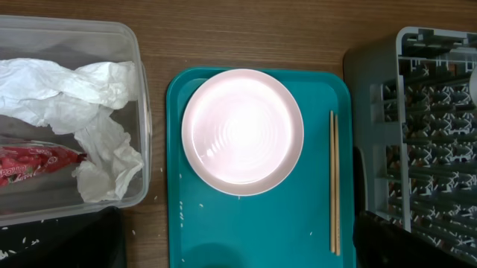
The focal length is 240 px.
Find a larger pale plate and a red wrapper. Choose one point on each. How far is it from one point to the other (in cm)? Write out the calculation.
Larger pale plate: at (242, 121), depth ≈ 37.6 cm
Red wrapper: at (32, 158), depth ≈ 24.3 cm
Gap across the image ≈ 21.9 cm
Depth gap = 37.6 - 24.3 = 13.3 cm
Distance = sqrt(gap across the image^2 + depth gap^2) = sqrt(21.9^2 + 13.3^2) = 25.6 cm
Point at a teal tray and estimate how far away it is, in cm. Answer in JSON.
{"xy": [262, 231], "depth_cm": 38.3}
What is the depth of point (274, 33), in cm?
40.3
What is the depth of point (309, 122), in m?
0.410
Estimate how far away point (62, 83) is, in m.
0.285
